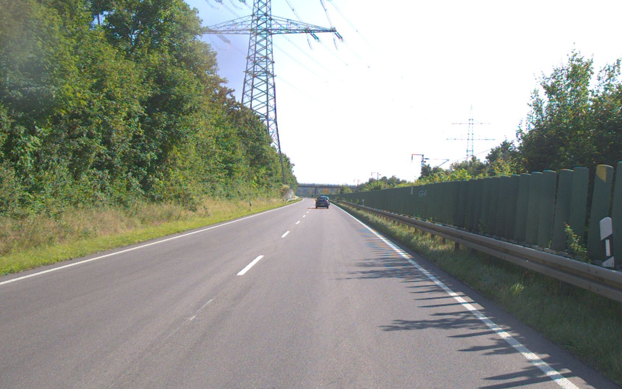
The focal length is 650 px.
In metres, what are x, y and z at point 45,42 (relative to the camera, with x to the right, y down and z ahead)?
(-8.75, -4.78, 21.89)

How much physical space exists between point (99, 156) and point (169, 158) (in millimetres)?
6734

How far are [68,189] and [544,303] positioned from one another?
20.3 meters

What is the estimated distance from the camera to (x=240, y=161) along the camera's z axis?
2594 inches

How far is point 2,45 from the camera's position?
1921cm

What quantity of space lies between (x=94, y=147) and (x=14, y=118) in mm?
5984

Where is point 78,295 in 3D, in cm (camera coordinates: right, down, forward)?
(-350, 145, 996)

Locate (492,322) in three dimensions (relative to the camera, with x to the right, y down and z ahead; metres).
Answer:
(2.28, 1.54, 8.04)

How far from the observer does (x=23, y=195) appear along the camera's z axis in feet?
69.3

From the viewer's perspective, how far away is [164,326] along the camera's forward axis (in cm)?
770

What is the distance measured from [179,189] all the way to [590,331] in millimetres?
37217

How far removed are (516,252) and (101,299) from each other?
6.74 meters

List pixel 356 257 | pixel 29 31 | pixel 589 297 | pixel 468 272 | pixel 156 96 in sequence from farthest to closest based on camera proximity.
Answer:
pixel 156 96 → pixel 29 31 → pixel 356 257 → pixel 468 272 → pixel 589 297

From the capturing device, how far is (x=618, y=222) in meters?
7.70

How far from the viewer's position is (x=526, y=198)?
1167 cm

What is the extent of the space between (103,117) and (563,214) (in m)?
20.1

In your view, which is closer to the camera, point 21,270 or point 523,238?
point 523,238

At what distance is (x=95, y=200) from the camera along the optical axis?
27.0 metres

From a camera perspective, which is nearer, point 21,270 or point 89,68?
point 21,270

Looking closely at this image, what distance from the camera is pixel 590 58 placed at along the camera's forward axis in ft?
53.7

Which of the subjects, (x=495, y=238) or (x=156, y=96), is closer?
(x=495, y=238)

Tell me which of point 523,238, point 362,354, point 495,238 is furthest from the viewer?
point 495,238

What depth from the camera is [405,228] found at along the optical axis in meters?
28.0
